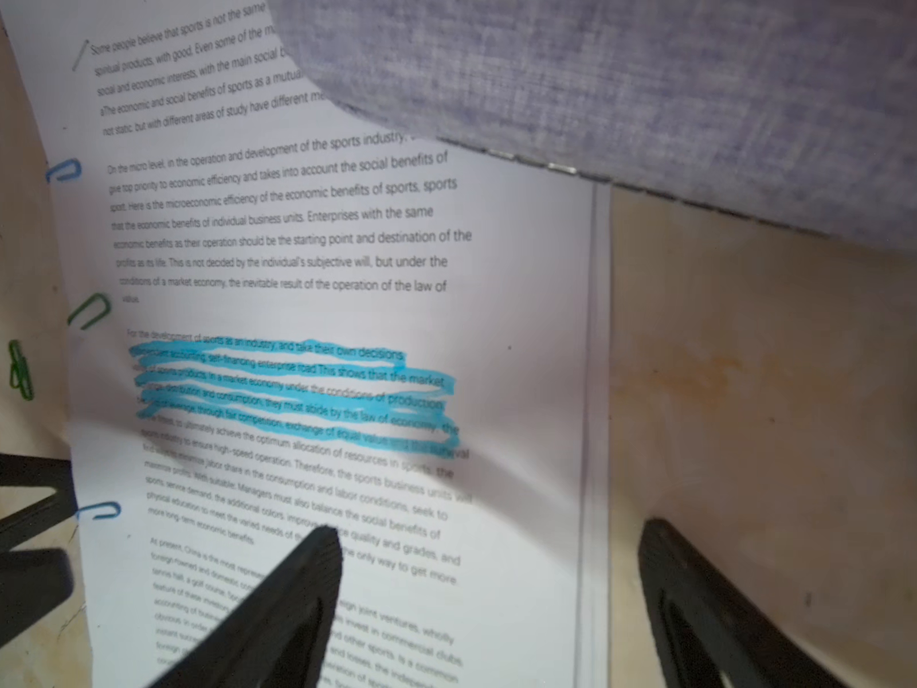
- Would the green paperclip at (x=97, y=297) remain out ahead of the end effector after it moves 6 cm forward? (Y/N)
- Y.
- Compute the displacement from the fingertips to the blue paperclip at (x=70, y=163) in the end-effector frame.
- 16.9 cm left / 7.7 cm up / 10.4 cm forward.
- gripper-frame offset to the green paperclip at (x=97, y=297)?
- 16.3 cm left / 3.1 cm up / 8.6 cm forward.
